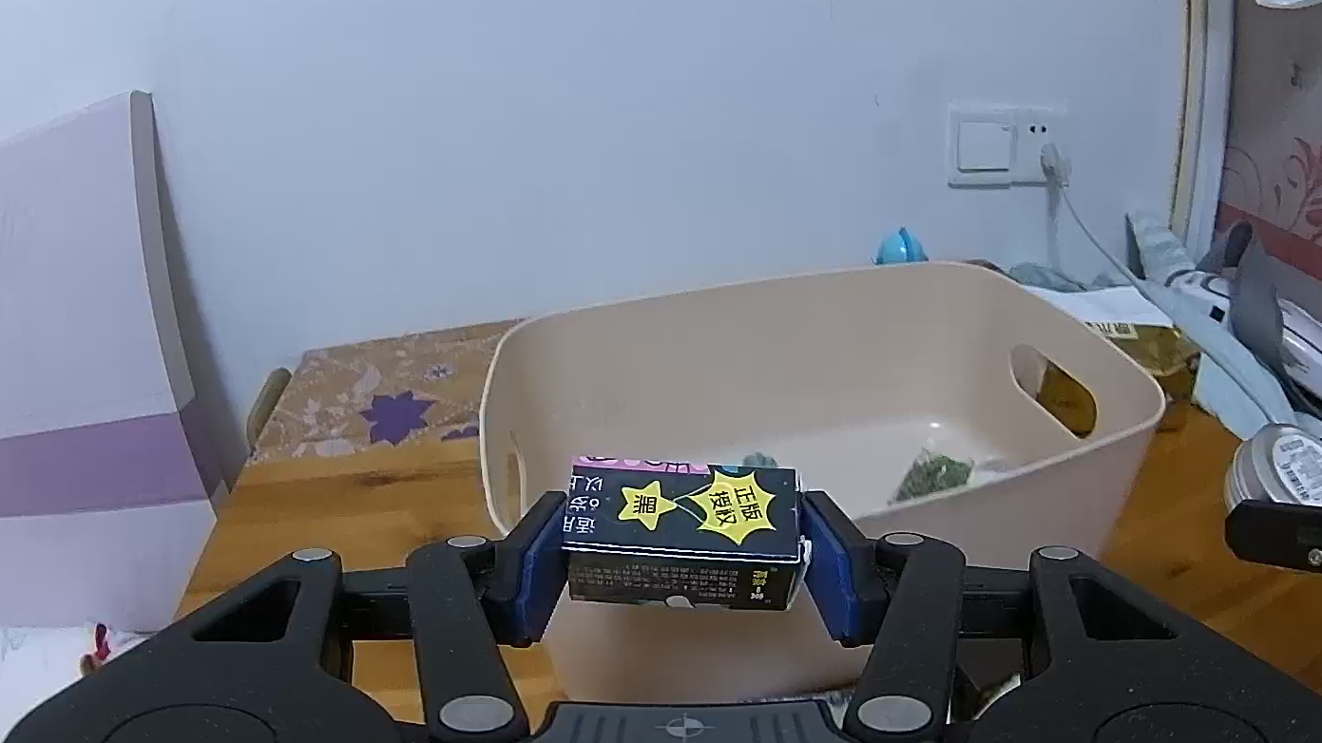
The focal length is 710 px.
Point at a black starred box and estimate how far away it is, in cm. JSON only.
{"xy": [649, 532], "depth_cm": 13.5}
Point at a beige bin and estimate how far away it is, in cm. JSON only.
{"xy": [844, 373], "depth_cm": 44.1}
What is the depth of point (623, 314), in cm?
39.6
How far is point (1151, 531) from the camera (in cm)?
35.0
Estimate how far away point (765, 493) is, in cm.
14.3
